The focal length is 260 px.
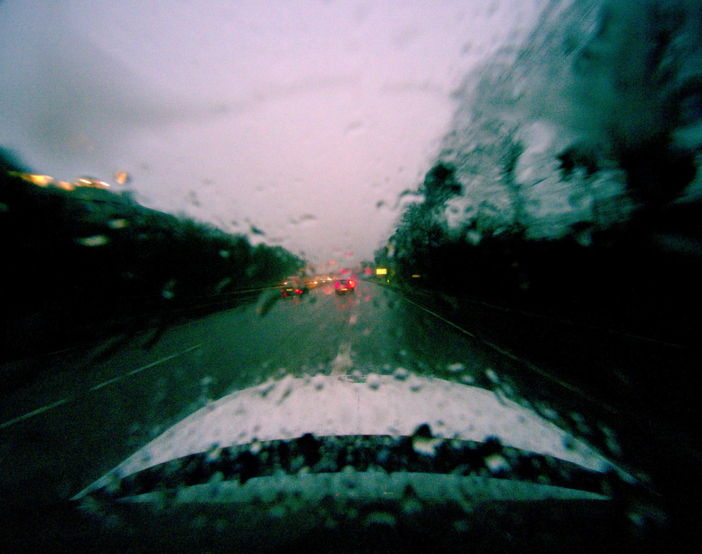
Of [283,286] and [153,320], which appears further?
[283,286]

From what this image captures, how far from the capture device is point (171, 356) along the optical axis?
5624mm

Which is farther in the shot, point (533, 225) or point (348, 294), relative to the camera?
point (348, 294)

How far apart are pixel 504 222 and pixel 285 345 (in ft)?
48.3

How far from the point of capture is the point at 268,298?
20.0 metres

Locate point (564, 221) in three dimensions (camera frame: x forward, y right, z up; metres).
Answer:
(12.56, 9.95, 2.55)

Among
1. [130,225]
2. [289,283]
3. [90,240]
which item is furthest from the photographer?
[130,225]

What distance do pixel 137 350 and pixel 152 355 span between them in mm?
883

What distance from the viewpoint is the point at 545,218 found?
12.9 m

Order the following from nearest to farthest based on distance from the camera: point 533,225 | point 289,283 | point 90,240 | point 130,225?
point 533,225
point 289,283
point 90,240
point 130,225

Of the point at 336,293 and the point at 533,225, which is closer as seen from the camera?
the point at 533,225

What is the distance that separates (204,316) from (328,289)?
10.9 meters

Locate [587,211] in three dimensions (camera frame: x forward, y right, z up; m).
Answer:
(12.28, 10.81, 2.93)

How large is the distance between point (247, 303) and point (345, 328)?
45.1 feet

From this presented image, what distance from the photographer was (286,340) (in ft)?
21.8

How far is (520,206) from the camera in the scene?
56.3 ft

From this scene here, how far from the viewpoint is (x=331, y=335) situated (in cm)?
701

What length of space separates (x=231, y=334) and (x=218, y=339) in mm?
500

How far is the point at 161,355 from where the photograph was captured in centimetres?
570

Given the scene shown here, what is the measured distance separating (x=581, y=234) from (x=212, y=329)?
1611 centimetres

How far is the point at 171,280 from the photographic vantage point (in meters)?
37.0

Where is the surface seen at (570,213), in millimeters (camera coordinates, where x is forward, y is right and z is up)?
(12228, 9995, 2841)

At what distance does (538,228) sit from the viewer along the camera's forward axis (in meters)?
14.8
